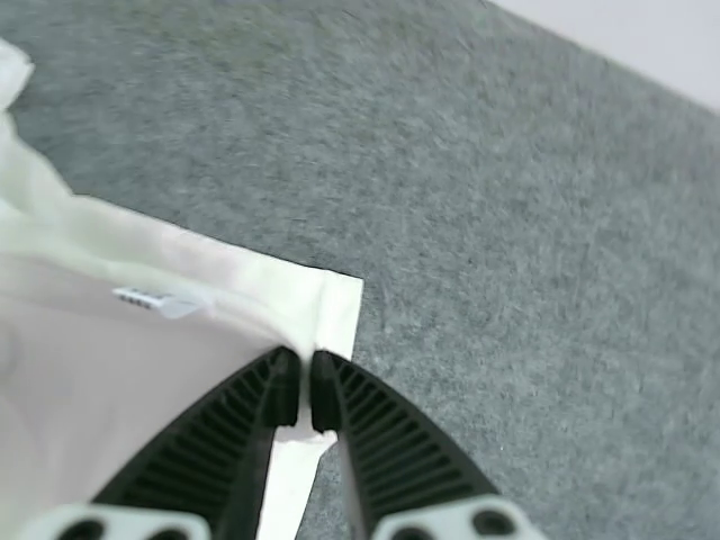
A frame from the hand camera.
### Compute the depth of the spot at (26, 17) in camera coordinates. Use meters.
0.265 meters

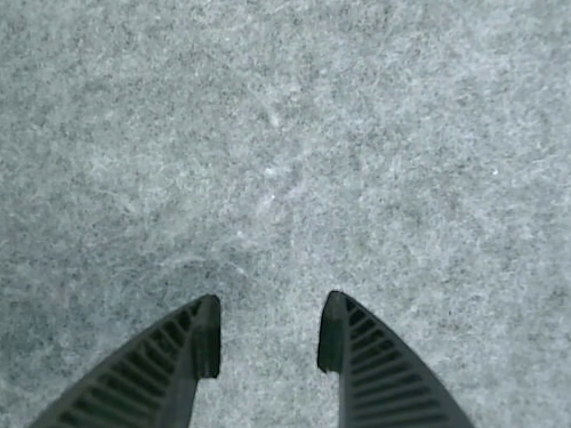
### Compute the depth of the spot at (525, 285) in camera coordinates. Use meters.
0.160 meters

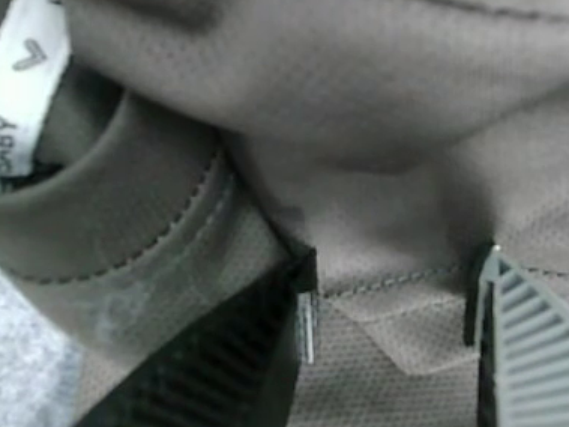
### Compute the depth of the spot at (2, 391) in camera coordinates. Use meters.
0.147 meters

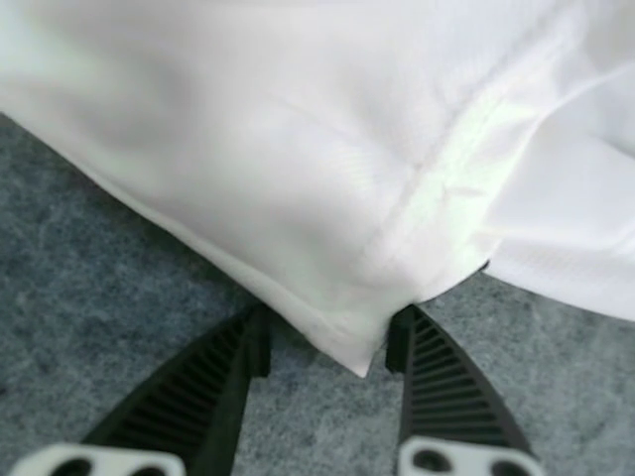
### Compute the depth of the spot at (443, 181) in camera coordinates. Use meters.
0.121 meters

